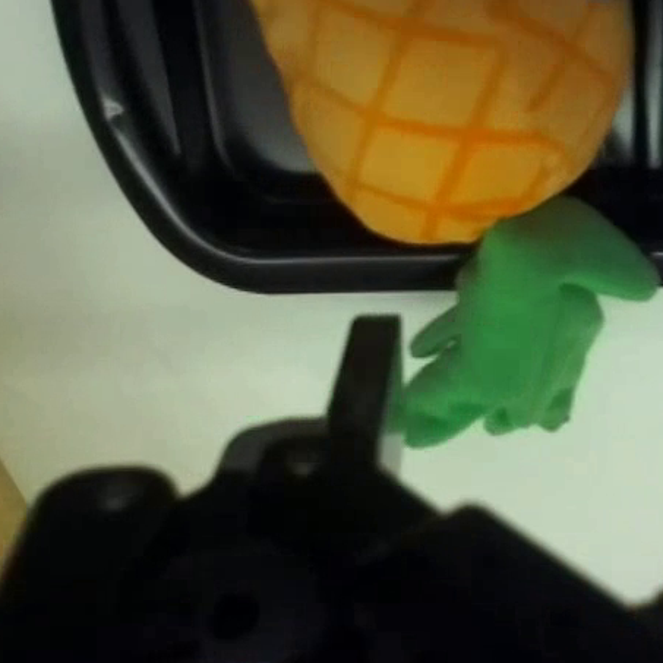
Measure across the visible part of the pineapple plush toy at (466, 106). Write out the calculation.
Physical span ≈ 7.4 cm
Endpoints: (312, 159), (632, 50)
Span in the image = √((632 − 312)² + (159 − 50)²) = 338 px
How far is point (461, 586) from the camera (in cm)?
8.9
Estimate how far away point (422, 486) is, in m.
0.346
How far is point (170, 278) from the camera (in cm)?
32.7
